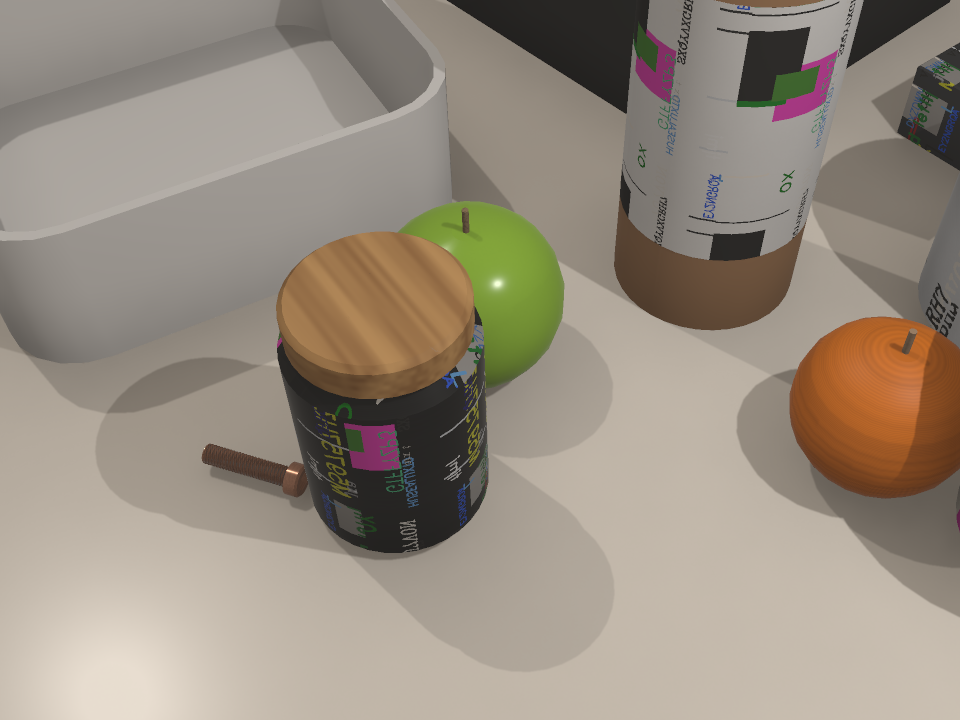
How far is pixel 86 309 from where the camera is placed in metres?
0.445

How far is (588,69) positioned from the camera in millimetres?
568

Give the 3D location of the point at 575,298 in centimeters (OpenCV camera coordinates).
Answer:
(4.1, -2.6, 48.2)

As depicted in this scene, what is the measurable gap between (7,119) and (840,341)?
41.8 centimetres

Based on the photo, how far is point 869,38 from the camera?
58.1 centimetres

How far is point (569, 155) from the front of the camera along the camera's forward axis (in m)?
0.544

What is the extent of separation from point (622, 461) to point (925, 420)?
109mm

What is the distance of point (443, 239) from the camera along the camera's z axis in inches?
16.17

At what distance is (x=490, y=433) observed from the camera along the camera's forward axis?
1.432ft

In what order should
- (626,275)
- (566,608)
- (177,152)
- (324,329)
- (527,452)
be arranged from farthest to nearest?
(177,152) → (626,275) → (527,452) → (566,608) → (324,329)

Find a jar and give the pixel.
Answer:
(386,388)

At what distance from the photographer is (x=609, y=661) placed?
374 millimetres

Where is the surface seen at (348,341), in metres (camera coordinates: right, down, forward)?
(-0.039, -0.005, 0.333)

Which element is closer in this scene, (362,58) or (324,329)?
(324,329)

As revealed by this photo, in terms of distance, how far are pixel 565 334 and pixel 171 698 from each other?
0.207 m

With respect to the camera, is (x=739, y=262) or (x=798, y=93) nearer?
(x=798, y=93)

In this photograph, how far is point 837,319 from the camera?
47.0 cm

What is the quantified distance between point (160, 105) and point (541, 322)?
26.8 centimetres
